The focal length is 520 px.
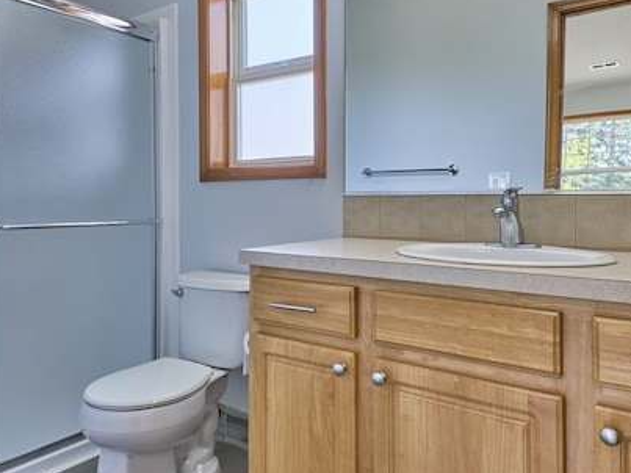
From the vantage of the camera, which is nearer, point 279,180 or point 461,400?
point 461,400

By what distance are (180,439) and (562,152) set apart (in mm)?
1525

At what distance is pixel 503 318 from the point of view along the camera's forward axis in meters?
1.07

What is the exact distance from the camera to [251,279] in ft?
4.89

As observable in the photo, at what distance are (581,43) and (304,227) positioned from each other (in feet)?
3.70

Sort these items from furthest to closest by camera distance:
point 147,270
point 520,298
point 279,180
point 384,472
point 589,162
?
point 147,270 → point 279,180 → point 589,162 → point 384,472 → point 520,298

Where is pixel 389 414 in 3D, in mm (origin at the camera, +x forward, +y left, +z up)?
(1242, -176, -423)

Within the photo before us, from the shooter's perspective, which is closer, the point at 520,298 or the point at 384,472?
the point at 520,298

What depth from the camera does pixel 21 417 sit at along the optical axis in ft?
6.70

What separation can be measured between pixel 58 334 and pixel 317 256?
4.60 feet

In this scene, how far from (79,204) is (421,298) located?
1.67 m

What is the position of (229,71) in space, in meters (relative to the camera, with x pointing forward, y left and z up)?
(2.35, 0.39, 0.76)

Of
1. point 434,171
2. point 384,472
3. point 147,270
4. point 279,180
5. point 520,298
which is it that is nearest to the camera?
point 520,298

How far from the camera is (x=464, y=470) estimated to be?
113cm

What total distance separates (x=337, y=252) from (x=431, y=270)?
12.9 inches

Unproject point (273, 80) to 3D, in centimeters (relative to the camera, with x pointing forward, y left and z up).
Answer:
(223, 18, 68)

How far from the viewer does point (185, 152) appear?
2428 millimetres

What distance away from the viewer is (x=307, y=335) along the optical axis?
1.38 metres

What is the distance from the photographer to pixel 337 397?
1321 millimetres

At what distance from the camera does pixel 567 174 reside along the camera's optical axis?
1.53 m

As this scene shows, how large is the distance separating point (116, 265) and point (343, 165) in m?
1.18

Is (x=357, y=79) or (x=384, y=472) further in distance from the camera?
(x=357, y=79)

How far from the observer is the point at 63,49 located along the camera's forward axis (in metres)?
2.15
